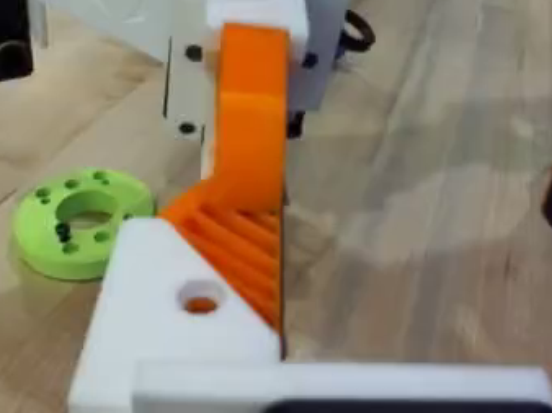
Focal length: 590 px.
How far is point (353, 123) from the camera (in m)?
0.523
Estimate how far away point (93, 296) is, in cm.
35.2
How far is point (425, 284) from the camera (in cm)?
37.8
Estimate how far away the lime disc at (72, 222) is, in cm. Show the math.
Actual span ~ 8.6 cm
Opposite edges: (33, 270), (116, 171)
Apparent span = sqrt((116 - 33)**2 + (270 - 171)**2) = 129 px
Depth = focal length * actual span / apparent span = 590 * 8.6 / 129 = 39.3 cm
